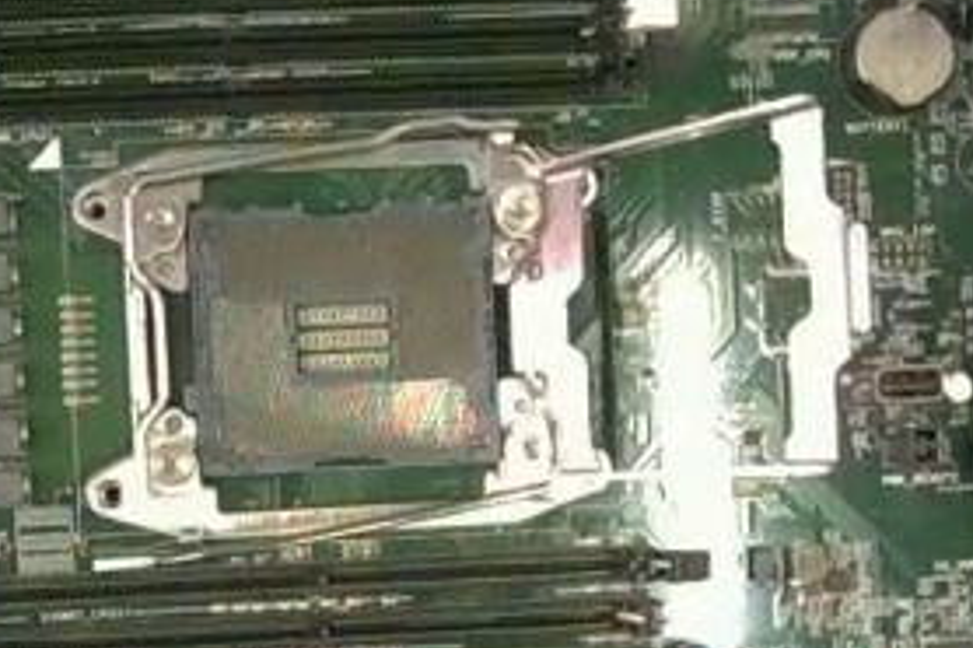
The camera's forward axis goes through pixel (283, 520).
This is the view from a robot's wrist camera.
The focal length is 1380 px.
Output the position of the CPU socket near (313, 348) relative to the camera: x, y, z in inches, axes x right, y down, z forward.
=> 0.2, -1.3, 10.6
